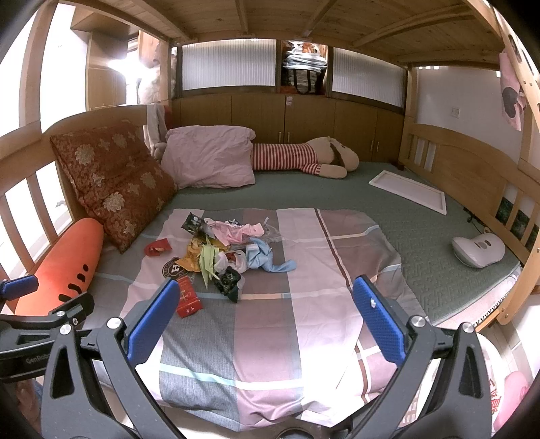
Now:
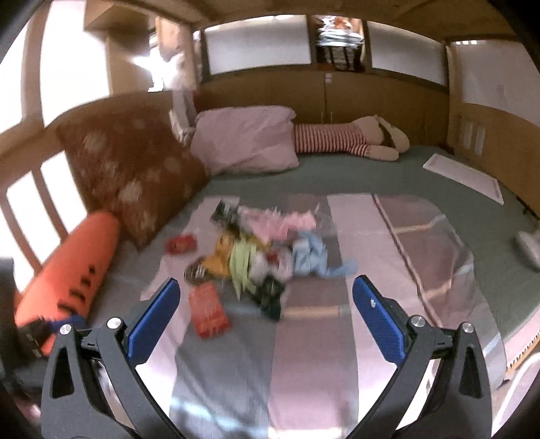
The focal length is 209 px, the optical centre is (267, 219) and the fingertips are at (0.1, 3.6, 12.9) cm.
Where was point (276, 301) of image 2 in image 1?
[234, 287]
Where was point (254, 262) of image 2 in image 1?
[218, 259]
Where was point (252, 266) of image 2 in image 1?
[217, 262]
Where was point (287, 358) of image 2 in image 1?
[245, 328]
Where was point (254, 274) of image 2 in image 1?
[218, 268]
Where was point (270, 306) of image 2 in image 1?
[230, 291]
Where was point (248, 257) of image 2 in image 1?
[213, 257]
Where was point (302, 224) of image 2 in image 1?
[253, 232]
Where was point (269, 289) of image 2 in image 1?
[229, 278]
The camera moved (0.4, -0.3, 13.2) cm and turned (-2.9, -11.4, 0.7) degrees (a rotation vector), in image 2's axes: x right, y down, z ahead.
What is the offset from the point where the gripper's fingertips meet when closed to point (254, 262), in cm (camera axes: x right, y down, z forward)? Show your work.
In image 1: (218, 259)
Lens distortion: small
With the camera's turn undone = (218, 259) rotated by (2.9, 11.4, -0.7) degrees = (261, 248)
Parallax in y = 248 - 262 = -14 px
Pixels from centre = 248 - 219 = 29 px
Depth = (focal length × move down - pixels from centre × move ahead) / parallax = (209 × (-0.3) - 29 × 13.2) / (-14) = (-62.7 - 382.8) / (-14) = -445.5 / (-14) = 31.8 cm
Right of the camera ≈ -2.1 cm
Down from the camera ≈ 6.7 cm
From the fingertips = (right, down, depth) - fingertips = (-2.1, 6.7, 31.8) - (0.1, 3.6, 12.9) = (-2.2, 3.1, 18.9) cm
Between the fingers? no
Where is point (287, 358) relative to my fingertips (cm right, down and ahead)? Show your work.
In image 1: (245, 328)
Lens distortion: too large to triangulate
Depth ≈ 25.0 cm
Right of the camera ≈ 2.9 cm
Down from the camera ≈ 20.0 cm
From the fingertips = (right, down, depth) - fingertips = (2.9, 20.0, 25.0) - (0.1, 3.6, 12.9) = (2.8, 16.4, 12.1) cm
Between the fingers? no
